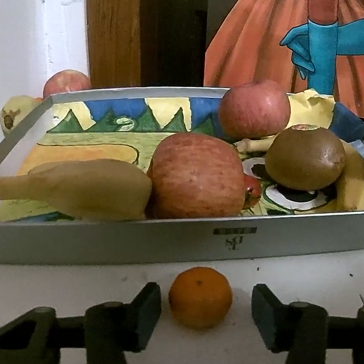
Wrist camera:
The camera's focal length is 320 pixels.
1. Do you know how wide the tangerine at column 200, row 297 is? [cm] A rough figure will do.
Around 3 cm across.
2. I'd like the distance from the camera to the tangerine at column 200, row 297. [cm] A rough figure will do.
The tangerine at column 200, row 297 sits about 15 cm away.
